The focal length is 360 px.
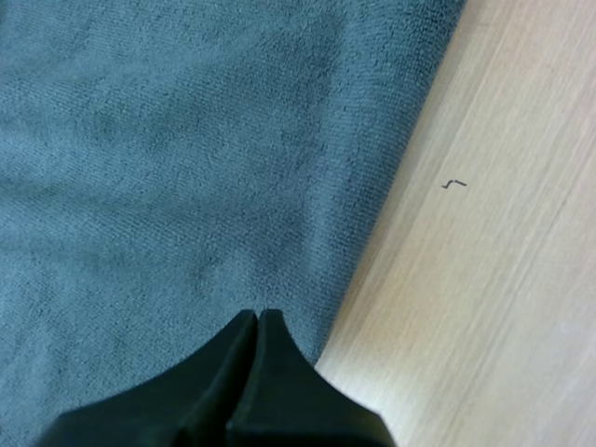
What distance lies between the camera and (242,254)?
6.67 inches

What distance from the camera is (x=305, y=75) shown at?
17.2 centimetres

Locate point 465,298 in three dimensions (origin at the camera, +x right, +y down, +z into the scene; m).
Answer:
(0.068, 0.030, 0.150)

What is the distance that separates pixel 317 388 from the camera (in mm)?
65

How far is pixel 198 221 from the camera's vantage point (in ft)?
0.581

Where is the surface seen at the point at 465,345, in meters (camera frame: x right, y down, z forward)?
(0.067, 0.049, 0.148)

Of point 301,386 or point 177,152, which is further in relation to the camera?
point 177,152

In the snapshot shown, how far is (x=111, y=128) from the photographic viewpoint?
0.641 ft

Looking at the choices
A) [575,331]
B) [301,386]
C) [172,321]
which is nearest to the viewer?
[301,386]

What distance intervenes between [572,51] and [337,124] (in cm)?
10.1

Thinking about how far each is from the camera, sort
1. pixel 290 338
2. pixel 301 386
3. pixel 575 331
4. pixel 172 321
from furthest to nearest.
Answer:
pixel 172 321 → pixel 575 331 → pixel 290 338 → pixel 301 386

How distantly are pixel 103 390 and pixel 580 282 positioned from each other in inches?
8.82

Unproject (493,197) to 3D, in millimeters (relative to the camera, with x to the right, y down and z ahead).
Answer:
(80, -12, 151)

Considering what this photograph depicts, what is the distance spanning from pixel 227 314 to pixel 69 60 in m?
0.176

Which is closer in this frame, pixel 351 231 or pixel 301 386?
pixel 301 386

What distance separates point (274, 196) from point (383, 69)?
7.2 centimetres

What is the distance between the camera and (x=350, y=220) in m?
0.149

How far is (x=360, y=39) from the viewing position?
0.162 m

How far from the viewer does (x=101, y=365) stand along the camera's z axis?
185 millimetres

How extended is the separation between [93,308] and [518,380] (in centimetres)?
20.3

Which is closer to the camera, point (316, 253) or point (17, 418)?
point (316, 253)

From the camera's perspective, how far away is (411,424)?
0.150 m
